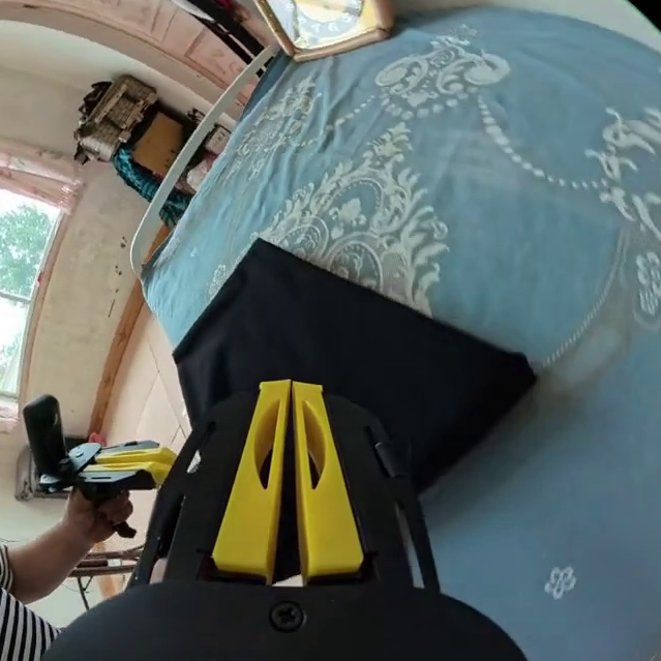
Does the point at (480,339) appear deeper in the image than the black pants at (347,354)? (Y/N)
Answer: N
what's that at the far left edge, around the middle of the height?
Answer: it's a window with greenery outside.
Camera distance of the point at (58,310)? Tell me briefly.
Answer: The camera depth at the point at (58,310) is 217.7 centimeters.
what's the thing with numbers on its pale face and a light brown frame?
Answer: it looks like a clock
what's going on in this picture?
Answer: a gripper with yellow jaws is held over a folded dark cloth on a bed, while a person in a striped top holds a similar gripper off to the left.
